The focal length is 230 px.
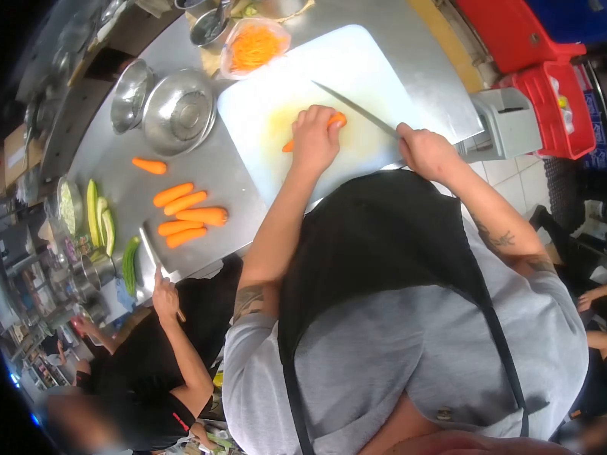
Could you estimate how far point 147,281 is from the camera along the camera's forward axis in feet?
2.305

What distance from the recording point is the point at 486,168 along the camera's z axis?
3.583 ft

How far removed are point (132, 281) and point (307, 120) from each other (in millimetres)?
816

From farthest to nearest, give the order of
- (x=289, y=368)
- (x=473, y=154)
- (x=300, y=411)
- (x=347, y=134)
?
1. (x=473, y=154)
2. (x=347, y=134)
3. (x=289, y=368)
4. (x=300, y=411)

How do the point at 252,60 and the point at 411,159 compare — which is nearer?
the point at 411,159

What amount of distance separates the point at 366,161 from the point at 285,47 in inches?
12.90

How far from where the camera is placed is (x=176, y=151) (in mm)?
536

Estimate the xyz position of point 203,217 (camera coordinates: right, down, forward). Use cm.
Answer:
(-25.6, -2.3, 55.8)

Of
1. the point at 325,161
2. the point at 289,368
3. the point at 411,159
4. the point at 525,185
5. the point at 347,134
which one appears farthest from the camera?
the point at 525,185

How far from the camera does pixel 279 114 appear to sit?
1.481 feet

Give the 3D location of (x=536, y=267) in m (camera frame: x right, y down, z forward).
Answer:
(0.339, 0.062, 0.210)

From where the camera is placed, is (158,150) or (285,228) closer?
(285,228)

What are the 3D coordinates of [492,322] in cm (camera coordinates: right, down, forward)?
(15.6, 8.3, 13.6)

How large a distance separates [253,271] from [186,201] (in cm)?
34.4

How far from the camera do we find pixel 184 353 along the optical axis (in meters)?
0.528

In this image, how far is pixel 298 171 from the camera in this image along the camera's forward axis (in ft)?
1.339

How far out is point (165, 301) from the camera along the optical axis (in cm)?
57.5

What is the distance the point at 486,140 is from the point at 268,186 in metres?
1.382

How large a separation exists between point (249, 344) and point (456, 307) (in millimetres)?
234

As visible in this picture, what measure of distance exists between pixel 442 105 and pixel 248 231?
557 millimetres

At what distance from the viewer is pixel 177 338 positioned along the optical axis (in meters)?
0.543

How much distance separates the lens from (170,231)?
1.969 ft
